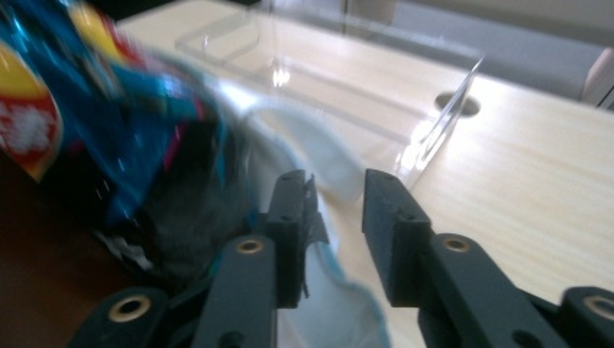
How far does the camera sit from the point at (595, 93), in centimetres? Number only.
126.5
From where this photo was taken, how far away is the point at (517, 81), in centimetres? Number only.
151.6
How far is the point at (413, 126) from where the picture was taken, in centimetres? Number only.
34.0
How far off is the point at (44, 65) from whoever took this picture, in centimetres? Number only.
8.8
